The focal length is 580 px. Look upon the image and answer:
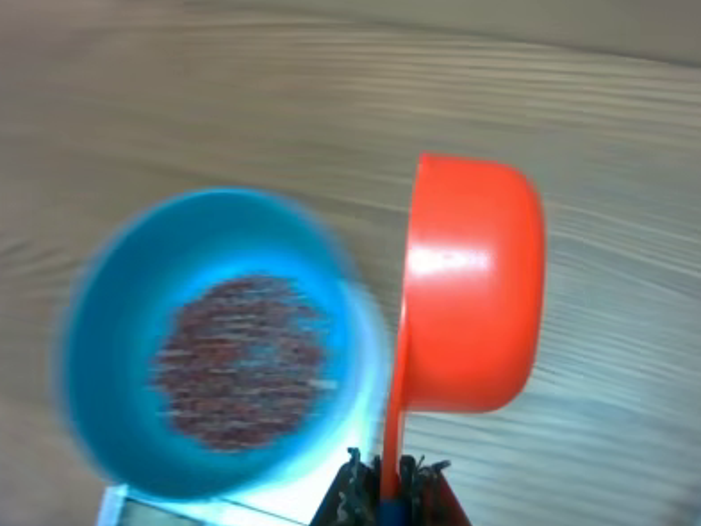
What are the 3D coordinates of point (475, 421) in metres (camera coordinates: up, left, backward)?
(-0.100, -0.079, -0.355)

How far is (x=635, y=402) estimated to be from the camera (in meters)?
0.333

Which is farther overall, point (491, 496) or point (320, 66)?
point (320, 66)

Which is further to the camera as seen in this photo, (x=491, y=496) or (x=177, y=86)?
(x=177, y=86)

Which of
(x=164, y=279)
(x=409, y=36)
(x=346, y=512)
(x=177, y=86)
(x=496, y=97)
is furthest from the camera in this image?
(x=177, y=86)

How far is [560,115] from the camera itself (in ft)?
1.347

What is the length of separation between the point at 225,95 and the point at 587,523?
16.37 inches

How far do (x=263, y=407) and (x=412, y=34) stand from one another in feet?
1.024

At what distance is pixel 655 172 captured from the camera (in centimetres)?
37.8

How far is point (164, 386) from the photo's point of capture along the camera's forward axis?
1.207ft

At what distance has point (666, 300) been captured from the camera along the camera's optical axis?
34.8 cm

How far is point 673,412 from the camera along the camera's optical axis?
1.068 ft

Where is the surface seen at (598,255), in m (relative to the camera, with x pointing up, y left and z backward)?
(0.005, -0.164, -0.369)

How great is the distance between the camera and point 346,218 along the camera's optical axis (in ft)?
1.400

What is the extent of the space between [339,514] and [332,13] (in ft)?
1.594

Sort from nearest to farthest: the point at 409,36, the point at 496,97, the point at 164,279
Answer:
the point at 164,279 < the point at 496,97 < the point at 409,36

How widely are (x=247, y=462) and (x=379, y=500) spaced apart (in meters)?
0.279

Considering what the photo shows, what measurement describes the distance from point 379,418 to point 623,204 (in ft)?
0.709

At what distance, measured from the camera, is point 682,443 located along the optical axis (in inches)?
12.56

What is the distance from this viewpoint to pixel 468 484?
13.52 inches

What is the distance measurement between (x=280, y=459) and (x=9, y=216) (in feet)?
1.099

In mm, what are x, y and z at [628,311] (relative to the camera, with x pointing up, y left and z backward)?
(-31, -177, -352)

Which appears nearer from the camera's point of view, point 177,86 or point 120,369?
point 120,369
